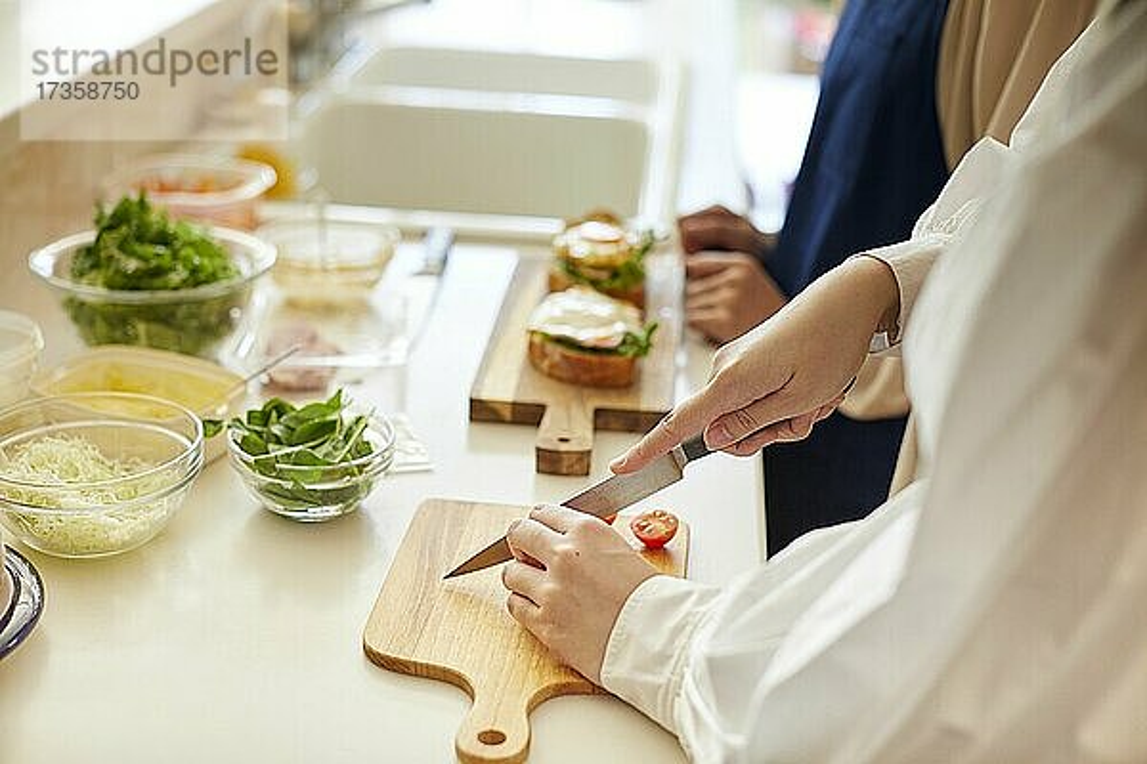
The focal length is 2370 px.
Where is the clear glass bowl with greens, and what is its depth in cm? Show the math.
Pixel: (157, 306)
Edges: (33, 272), (249, 298)
Apparent span = sqrt((249 - 33)^2 + (298 - 272)^2) = 218 px
True span ≈ 18.0 cm
Depth = focal length * true span / apparent span = 2370 * 18.0 / 218 = 195.7 cm
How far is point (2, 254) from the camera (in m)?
2.108
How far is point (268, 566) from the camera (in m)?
1.708
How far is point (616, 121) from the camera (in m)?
2.773
